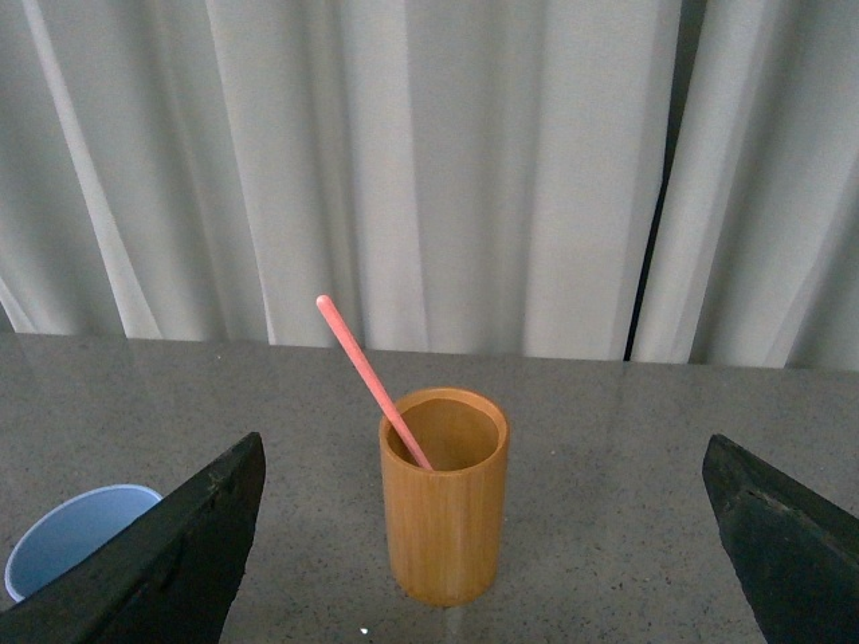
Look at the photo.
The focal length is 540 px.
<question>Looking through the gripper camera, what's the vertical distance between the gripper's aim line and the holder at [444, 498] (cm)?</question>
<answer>16.5 centimetres down</answer>
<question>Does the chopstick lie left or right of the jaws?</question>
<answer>left</answer>
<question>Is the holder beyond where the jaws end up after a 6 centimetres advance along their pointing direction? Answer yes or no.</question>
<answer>yes</answer>
